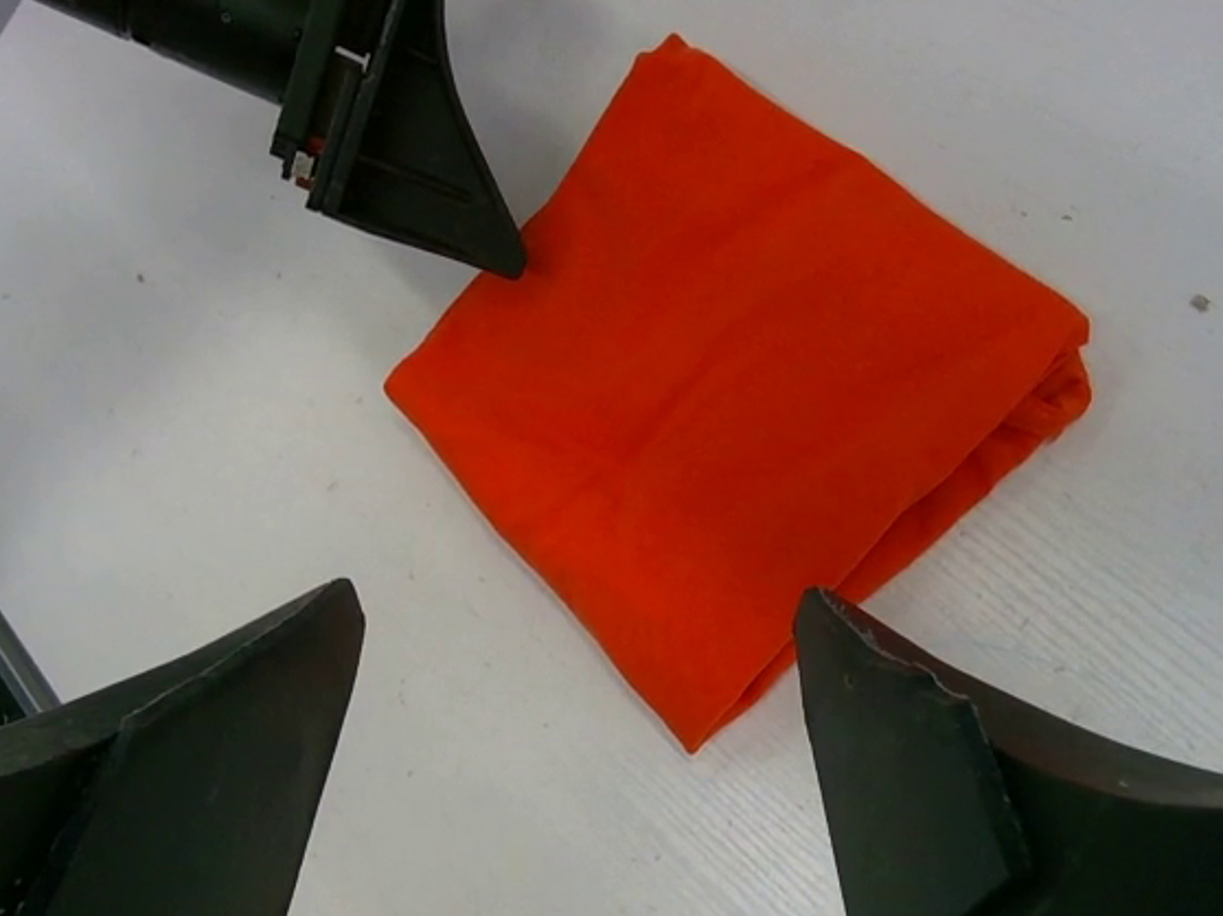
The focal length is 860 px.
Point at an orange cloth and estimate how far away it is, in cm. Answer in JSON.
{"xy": [755, 375], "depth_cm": 33.0}
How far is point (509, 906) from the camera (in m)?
0.36
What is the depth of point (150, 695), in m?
0.09
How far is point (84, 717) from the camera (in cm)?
8.7
